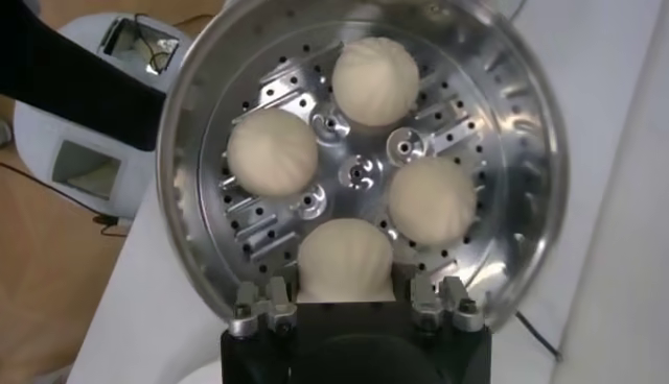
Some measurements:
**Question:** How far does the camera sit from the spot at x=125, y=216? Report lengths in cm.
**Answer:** 95.7 cm

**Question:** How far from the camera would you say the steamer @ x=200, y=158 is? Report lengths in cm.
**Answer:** 29.8 cm

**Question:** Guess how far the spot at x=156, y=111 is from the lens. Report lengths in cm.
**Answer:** 92.5 cm

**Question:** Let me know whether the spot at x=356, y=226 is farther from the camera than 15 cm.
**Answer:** Yep

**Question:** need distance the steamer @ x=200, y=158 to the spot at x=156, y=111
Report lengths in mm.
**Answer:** 755 mm

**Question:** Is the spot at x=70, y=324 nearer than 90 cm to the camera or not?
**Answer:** Nope

